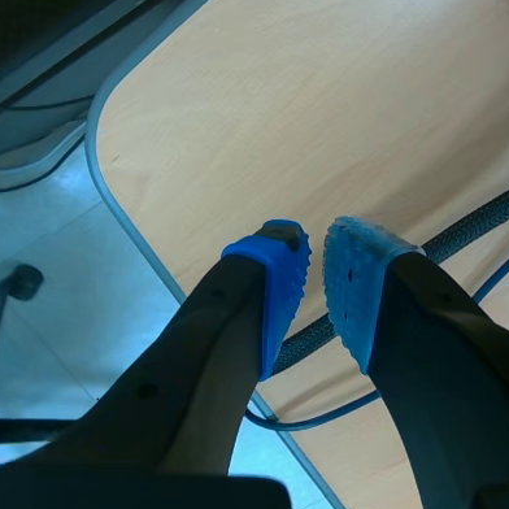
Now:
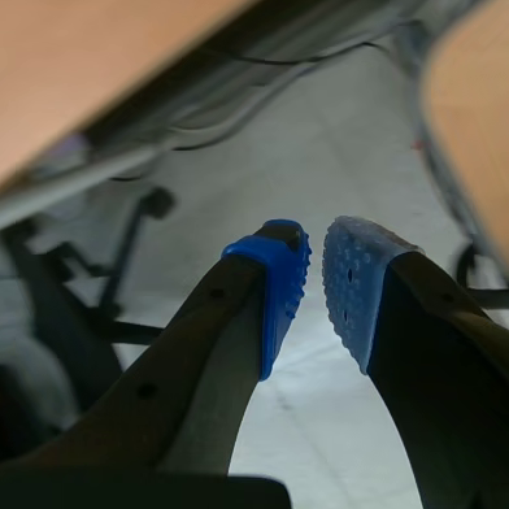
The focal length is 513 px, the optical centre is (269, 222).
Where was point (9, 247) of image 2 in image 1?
out of view
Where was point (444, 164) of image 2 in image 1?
[135, 237]
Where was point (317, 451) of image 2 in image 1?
hidden
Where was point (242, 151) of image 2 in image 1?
[62, 190]
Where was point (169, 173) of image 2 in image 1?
out of view
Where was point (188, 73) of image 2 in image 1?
out of view
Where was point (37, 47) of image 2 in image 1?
out of view
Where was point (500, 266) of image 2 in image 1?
hidden
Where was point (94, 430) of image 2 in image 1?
on the gripper
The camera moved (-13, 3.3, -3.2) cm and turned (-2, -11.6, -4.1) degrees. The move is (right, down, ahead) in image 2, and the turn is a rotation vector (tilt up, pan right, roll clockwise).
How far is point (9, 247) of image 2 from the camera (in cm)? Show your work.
Match in image 1: out of view, so can't triangulate
Depth ≈ 75.3 cm
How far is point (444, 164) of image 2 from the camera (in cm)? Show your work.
Match in image 1: (135, 237)
Lens distortion: small
Corrected for the turn = (135, 237) rotated by (2, 11.6, 4.1) degrees = (242, 213)
Shift in x = 242 - 444 = -202 px
Pixels from centre = 242 - 269 = -27 px
Depth = (focal length · move right - pixels from centre · move ahead) / shift = (513 · (-13) - (-27) · (-3.2)) / (-202) = (-6669 - 86.4) / (-202) = -6755.4 / (-202) = 33.4 cm
